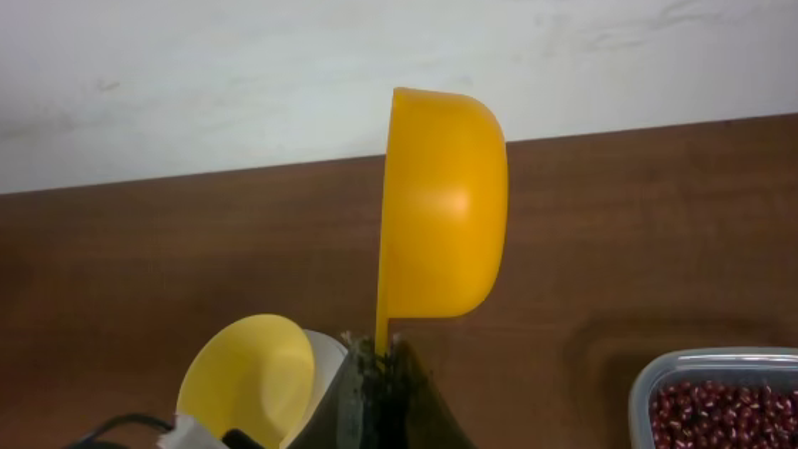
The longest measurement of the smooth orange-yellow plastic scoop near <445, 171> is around 5 cm.
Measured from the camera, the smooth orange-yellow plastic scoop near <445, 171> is 10 cm away.
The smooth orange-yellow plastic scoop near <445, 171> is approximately 3 cm in width.
